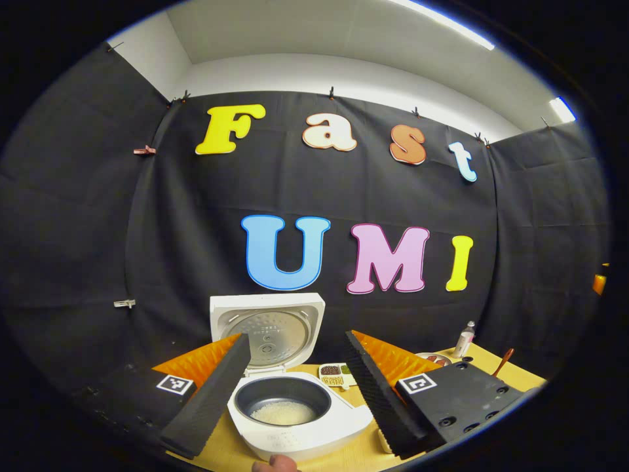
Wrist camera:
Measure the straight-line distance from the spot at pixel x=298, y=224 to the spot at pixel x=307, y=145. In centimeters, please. Approximately 38.4 cm.
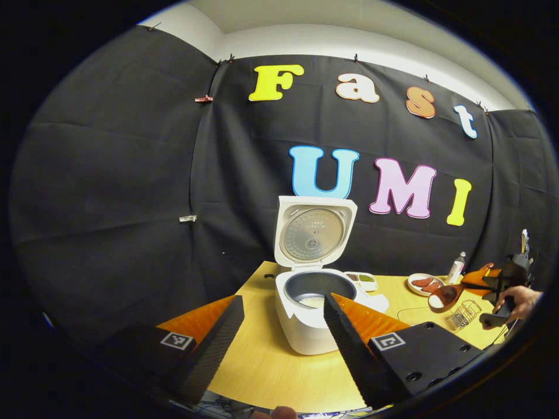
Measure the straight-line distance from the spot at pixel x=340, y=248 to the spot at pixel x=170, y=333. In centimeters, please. Approximately 58.0 cm.
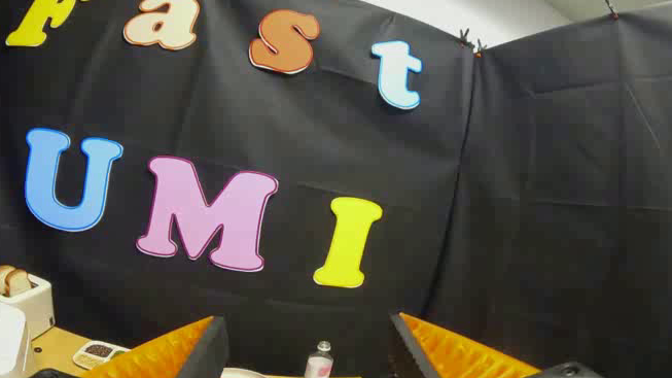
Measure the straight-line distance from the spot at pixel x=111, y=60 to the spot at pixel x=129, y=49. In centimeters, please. Approximately 6.4 cm.
